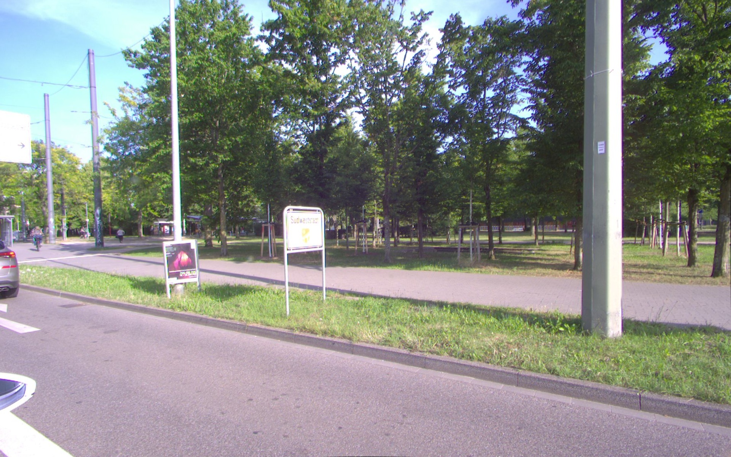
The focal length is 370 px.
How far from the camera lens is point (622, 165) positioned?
14.9 ft

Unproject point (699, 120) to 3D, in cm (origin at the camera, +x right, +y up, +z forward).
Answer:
(613, 202, 685)

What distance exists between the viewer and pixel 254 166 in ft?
60.7

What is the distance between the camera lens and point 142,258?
1694cm

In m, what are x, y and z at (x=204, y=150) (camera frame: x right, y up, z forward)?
(-7.40, 3.74, 17.16)

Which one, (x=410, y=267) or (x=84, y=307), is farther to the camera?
(x=410, y=267)

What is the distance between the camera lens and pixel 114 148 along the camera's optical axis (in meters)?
20.9

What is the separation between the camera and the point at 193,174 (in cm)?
1714

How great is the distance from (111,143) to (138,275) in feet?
46.6

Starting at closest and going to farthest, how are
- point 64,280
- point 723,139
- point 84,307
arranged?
point 723,139 → point 84,307 → point 64,280

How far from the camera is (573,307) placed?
20.1 feet

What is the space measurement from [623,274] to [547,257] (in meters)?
11.6

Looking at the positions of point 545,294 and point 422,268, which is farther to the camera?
point 422,268

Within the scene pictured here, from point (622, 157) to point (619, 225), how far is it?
0.78m

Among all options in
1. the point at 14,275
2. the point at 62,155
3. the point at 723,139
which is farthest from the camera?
the point at 62,155

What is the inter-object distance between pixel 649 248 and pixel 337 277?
18.5 meters

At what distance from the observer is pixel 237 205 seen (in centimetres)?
2040

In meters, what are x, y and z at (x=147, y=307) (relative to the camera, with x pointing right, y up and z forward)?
(-4.35, -1.37, 7.42)

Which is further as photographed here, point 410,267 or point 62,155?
point 62,155

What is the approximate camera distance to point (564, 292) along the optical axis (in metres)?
7.34

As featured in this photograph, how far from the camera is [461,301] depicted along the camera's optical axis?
6773mm

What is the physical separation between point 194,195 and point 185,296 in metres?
10.9

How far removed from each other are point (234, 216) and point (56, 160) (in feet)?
112
